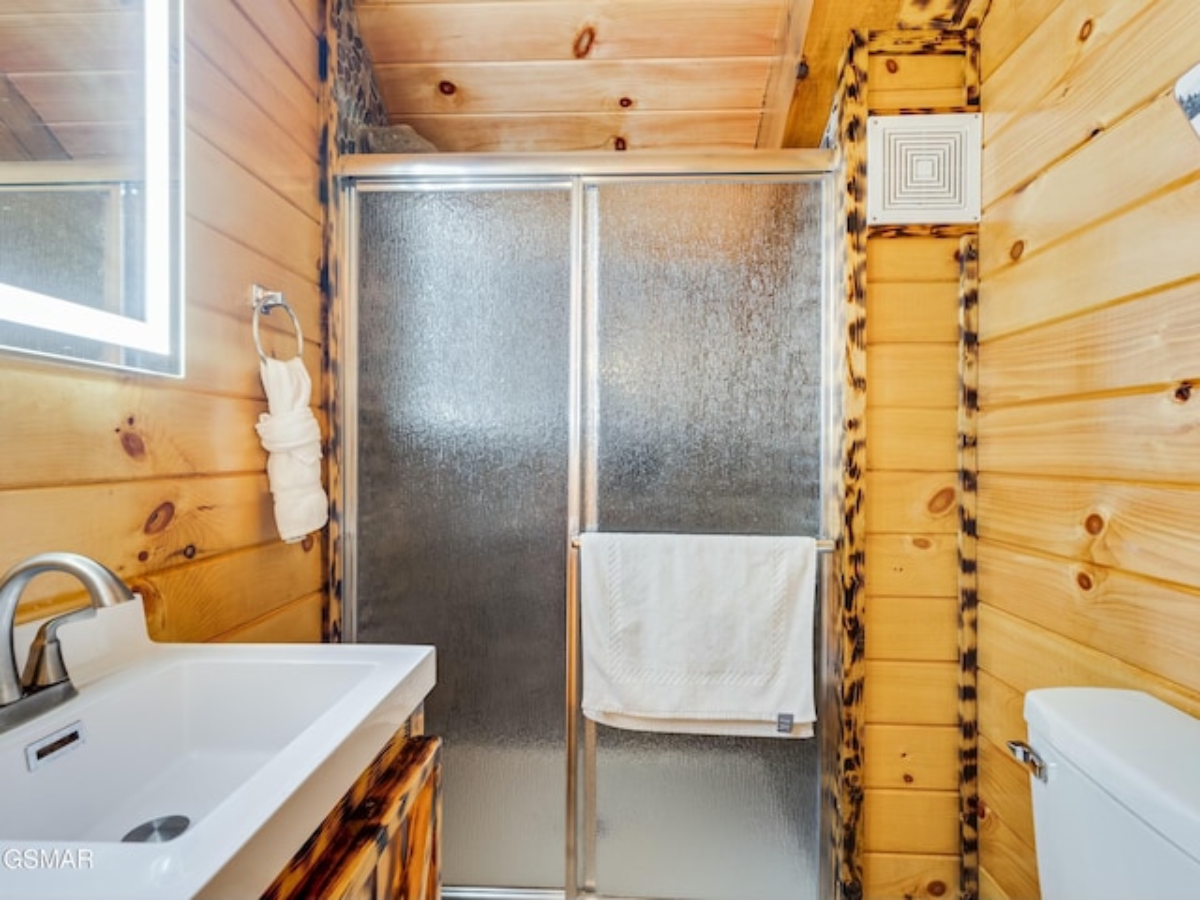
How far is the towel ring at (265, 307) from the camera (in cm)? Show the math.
Opposite edges: (260, 285), (260, 360)
Real span: about 14.1 cm
Span in the image = 360 - 285 = 75 px
Focal length: about 580 px
Distance = focal length * real span / span in the image = 580 * 14.1 / 75 = 109.0 cm
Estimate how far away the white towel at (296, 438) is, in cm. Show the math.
Opposite edges: (271, 358), (304, 538)
Real span: about 34.5 cm
Span in the image = sqrt((304 - 271)^2 + (538 - 358)^2) = 183 px
Distance = focal length * real span / span in the image = 580 * 34.5 / 183 = 109.3 cm
